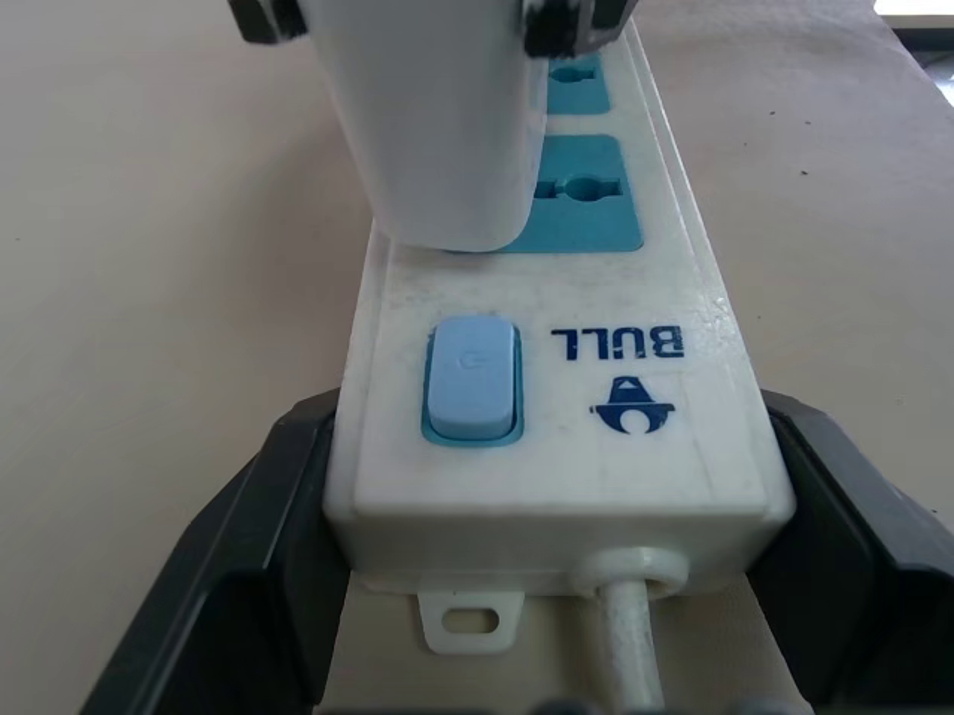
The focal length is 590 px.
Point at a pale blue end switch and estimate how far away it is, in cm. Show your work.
Pixel: (471, 380)
Opposite edges: (428, 378), (515, 378)
Span in pixels = 515 − 428 = 87 px
True span ≈ 1.1 cm
Distance from the camera = focal length × true span ÷ span in pixels = 590 × 1.1 ÷ 87 = 7.5 cm
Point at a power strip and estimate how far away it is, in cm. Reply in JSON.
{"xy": [641, 472], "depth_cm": 7.1}
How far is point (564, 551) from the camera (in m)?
0.076
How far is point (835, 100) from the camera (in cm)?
18.0
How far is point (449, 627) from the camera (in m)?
0.088
